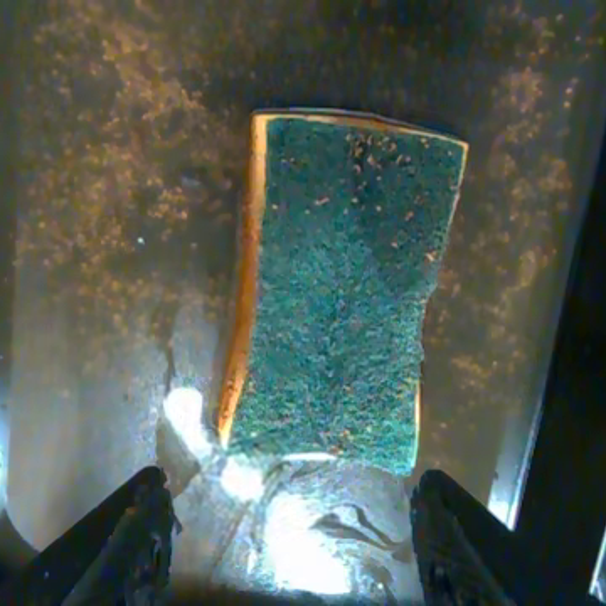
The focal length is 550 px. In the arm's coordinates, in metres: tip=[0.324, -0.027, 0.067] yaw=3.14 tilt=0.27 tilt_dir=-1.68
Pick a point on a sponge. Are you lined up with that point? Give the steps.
Sponge: pixel (354, 174)
Going straight down, the gripper lands at: (284, 403)
Offset right in the picture ~ 0.016 m
Offset up in the picture ~ 0.057 m
Picture right, in the arm's axes = (cos(yaw), sin(yaw)) = (cos(3.14), sin(3.14)) = (-1.000, 0.002)
Picture up, in the arm's axes = (-sin(yaw), cos(yaw)) = (-0.002, -1.000)
Move = offset right * picture right + offset up * picture up = 0.016 * (-1.000, 0.002) + 0.057 * (-0.002, -1.000) = (-0.016, -0.057) m
Target = tip + move = (0.324, -0.027) + (-0.016, -0.057) = (0.308, -0.084) m
Length of the move = sqrt((-0.016)**2 + (-0.057)**2) = 0.059 m
Lined up (within 0.02 m)? 0.059 >= 0.02, so no
